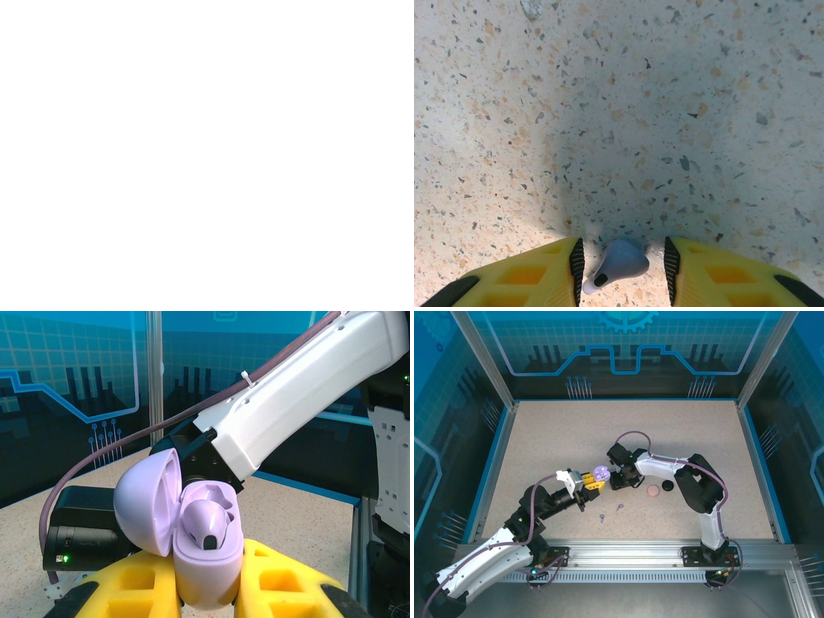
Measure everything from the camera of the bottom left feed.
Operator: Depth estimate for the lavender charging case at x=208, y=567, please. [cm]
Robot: 6 cm
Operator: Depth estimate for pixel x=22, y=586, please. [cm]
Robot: 39 cm
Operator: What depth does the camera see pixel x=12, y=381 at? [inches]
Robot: 22 in
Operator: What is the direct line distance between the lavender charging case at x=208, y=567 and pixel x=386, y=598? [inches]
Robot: 18 in
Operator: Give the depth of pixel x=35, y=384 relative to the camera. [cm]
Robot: 59 cm
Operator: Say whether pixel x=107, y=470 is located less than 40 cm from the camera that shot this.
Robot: no
